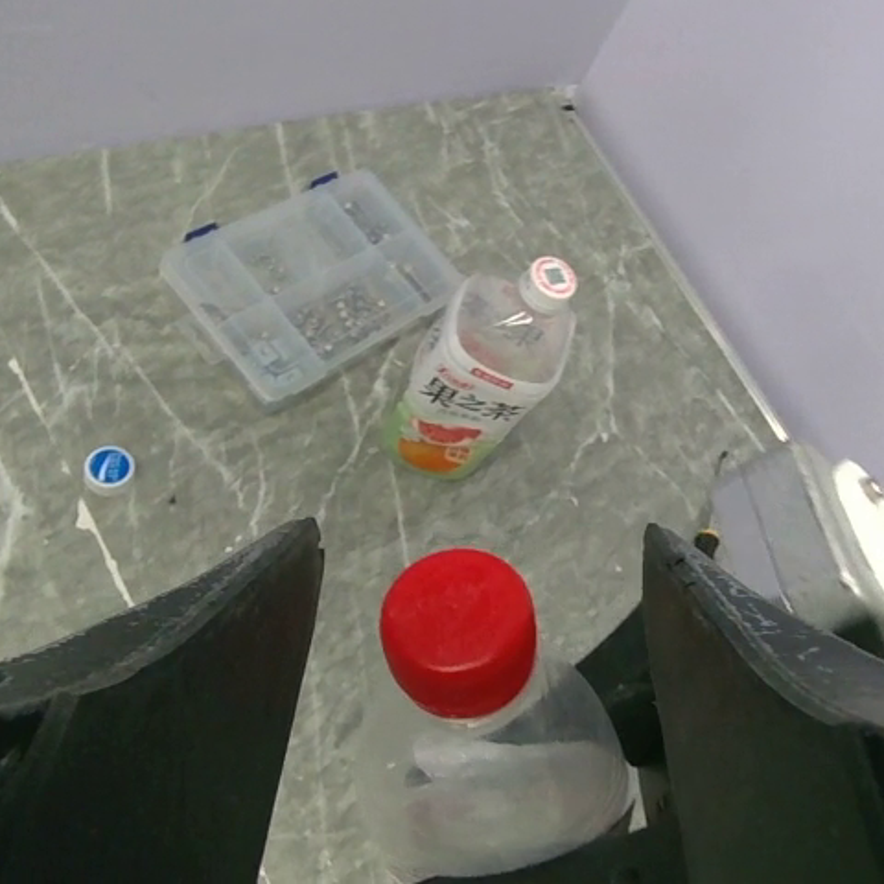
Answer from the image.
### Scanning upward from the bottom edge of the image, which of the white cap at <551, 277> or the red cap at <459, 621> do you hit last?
The white cap

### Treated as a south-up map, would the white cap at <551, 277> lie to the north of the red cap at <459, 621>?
No

